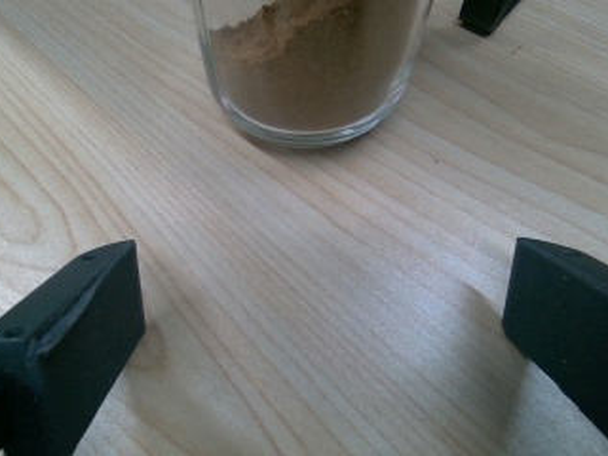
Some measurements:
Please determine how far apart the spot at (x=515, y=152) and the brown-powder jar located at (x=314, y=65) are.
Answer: about 9.0 cm
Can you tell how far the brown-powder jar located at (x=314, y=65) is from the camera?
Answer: about 12.5 cm
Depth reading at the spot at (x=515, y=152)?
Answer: about 16.4 cm
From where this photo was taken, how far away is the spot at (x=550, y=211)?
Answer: about 15.1 cm
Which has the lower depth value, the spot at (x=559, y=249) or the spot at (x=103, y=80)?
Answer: the spot at (x=559, y=249)
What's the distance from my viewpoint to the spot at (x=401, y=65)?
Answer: about 14.2 cm
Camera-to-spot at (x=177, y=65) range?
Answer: about 17.9 cm
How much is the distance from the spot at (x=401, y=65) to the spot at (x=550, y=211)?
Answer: about 7.4 cm
